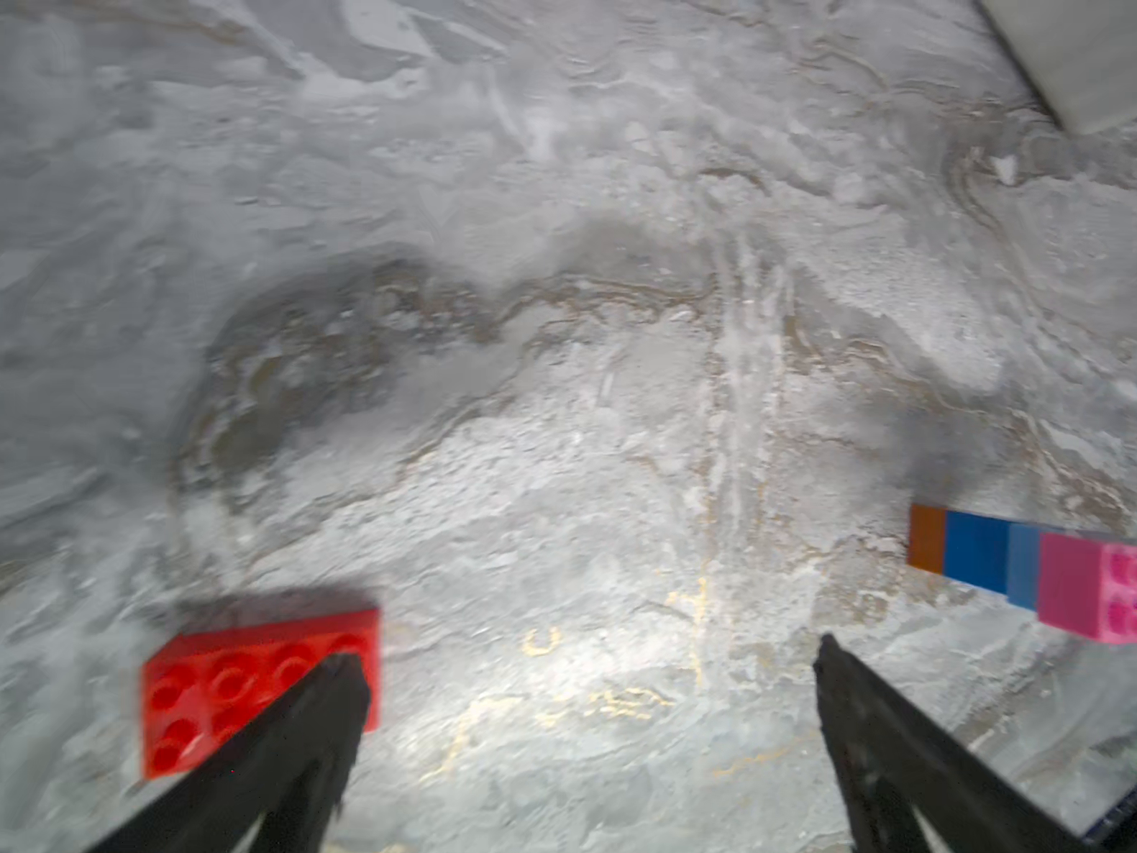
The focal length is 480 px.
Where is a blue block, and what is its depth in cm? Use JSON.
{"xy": [979, 537], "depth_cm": 22.8}
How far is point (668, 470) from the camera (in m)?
0.216
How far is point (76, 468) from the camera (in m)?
0.150
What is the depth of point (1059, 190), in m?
0.311
